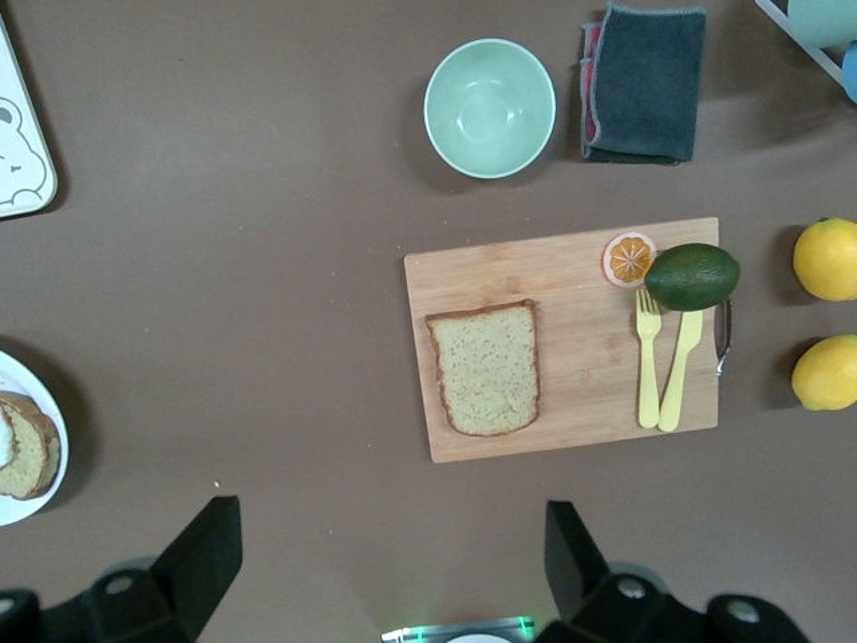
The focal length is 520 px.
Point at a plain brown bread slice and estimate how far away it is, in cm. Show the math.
Location: (486, 351)
Edge pixels: (438, 379), (537, 363)
Apparent size = sqrt((537 - 438)^2 + (379 - 363)^2) = 100 px
True size ≈ 10.8 cm
Depth = focal length * true size / apparent size = 520 * 10.8 / 100 = 56.2 cm
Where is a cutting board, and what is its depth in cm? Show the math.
Location: (584, 315)
Edge pixels: (560, 236), (585, 443)
Apparent size = sqrt((585 - 560)^2 + (443 - 236)^2) = 209 px
True size ≈ 23.7 cm
Depth = focal length * true size / apparent size = 520 * 23.7 / 209 = 59.0 cm
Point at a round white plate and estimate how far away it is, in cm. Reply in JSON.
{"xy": [16, 378], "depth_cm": 54.6}
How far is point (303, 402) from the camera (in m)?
0.588
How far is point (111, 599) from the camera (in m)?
0.101
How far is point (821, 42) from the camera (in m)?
0.465
